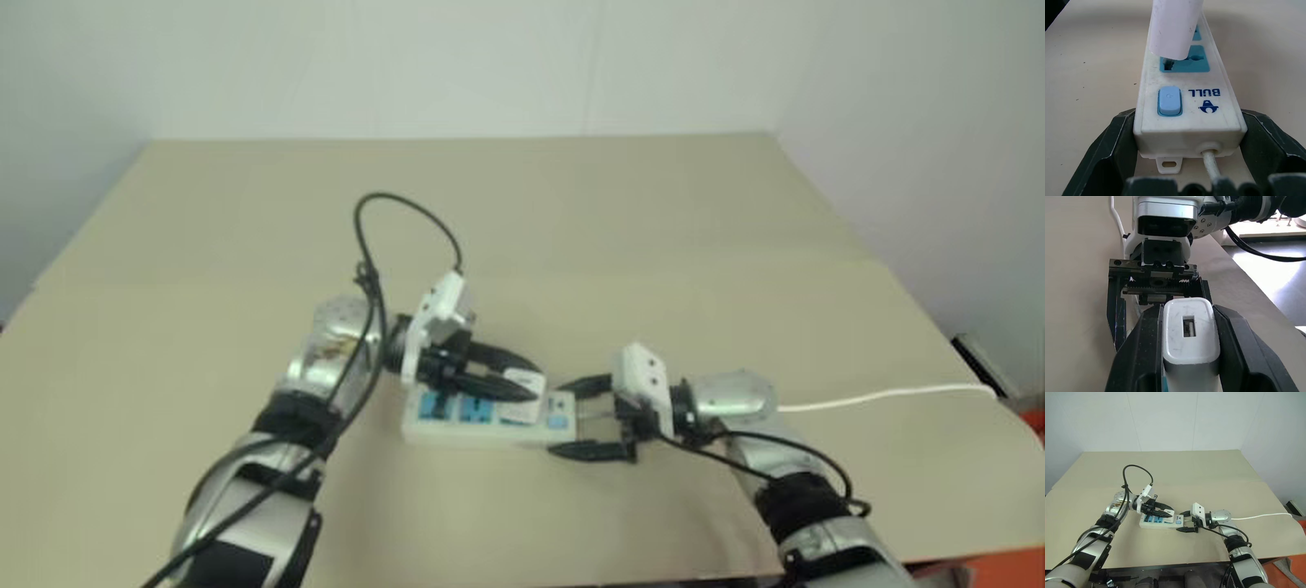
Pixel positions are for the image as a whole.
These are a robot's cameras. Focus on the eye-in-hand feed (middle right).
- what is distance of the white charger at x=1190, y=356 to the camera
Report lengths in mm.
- Around 77mm.
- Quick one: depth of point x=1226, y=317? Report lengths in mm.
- Approximately 83mm.
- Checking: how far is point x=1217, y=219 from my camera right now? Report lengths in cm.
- 26.4cm from the camera.
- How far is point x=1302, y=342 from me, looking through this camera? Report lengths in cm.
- Roughly 21.4cm.
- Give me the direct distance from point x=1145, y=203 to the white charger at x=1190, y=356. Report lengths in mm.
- Somewhere around 101mm.
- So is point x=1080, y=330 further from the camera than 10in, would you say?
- no
